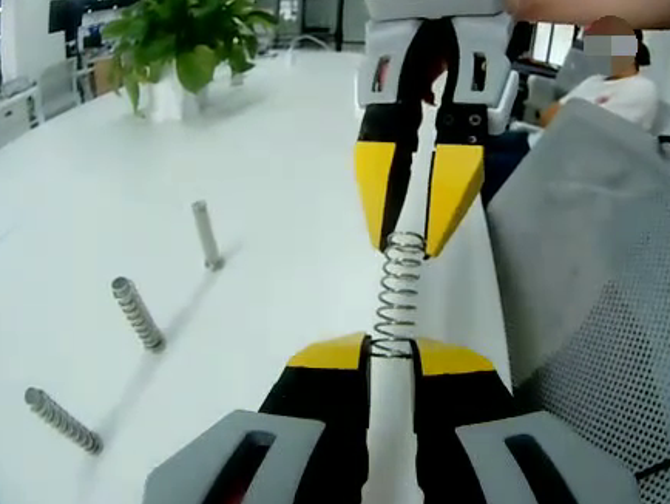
What's the depth to the spot at pixel (468,245)? [cm] 28.3
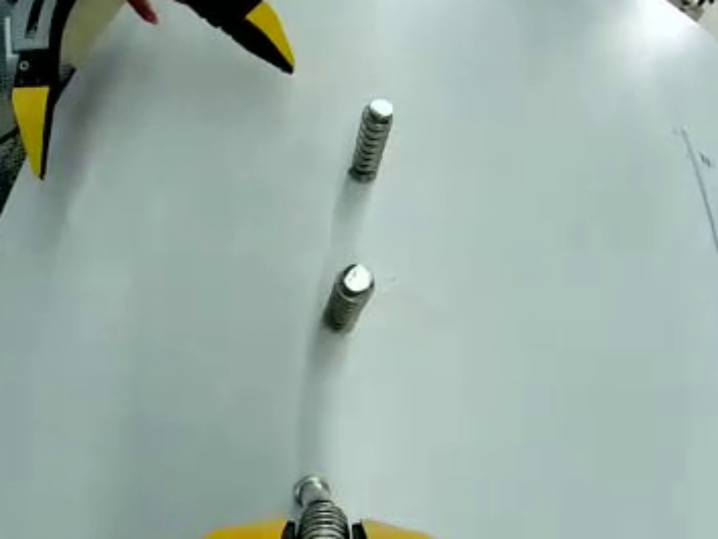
What's the depth to the spot at pixel (460,474)? [cm] 20.1
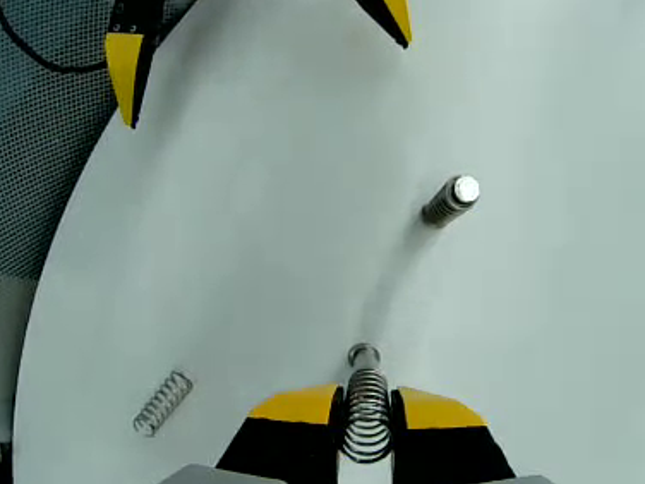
What's the depth to the loose spring seen at (162,400)? [cm] 19.3
